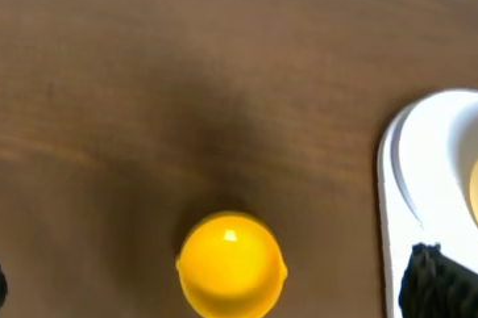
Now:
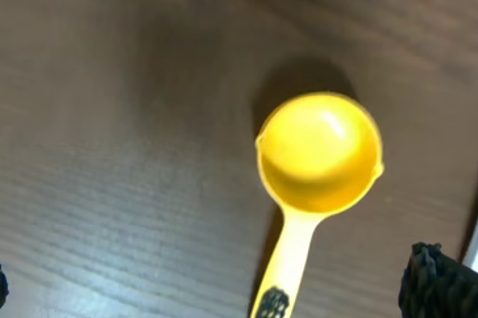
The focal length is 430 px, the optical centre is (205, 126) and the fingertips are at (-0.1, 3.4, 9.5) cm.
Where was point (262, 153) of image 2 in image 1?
[183, 275]
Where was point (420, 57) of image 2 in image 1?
[302, 181]
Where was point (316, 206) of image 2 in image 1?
[240, 317]
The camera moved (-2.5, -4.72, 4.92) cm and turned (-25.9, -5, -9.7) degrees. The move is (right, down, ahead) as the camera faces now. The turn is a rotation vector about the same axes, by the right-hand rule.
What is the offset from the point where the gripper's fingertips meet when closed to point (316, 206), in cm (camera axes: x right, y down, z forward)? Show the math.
Match in image 1: (240, 317)
Lens distortion: small
Corrected for the turn = (240, 317) rotated by (25.9, 5, 9.7) degrees = (259, 119)
Shift in y = 119 - 206 = -87 px
Pixels from centre = 119 - 126 = -7 px
Depth = (focal length * move down - pixels from centre * move ahead) / shift = (430 * (-4.72) - (-7) * 4.92) / (-87) = (-2029.6 - (-34.44)) / (-87) = -1995.16 / (-87) = 22.9 cm
Right of the camera = (x - centre x) * depth / focal length = (316 - 205) * 22.9 / 430 = 5.9 cm
Down from the camera = (y - centre y) * depth / focal length = (206 - 126) * 22.9 / 430 = 4.3 cm
Offset = (right, down, depth) - fingertips = (5.9, 4.3, 22.9) - (-0.1, 3.4, 9.5) = (6.0, 0.9, 13.4) cm
Between the fingers? no
